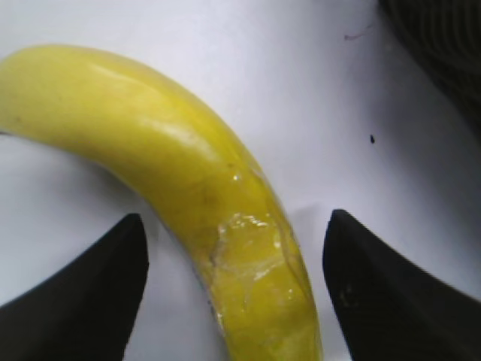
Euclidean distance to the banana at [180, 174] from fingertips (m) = 0.04
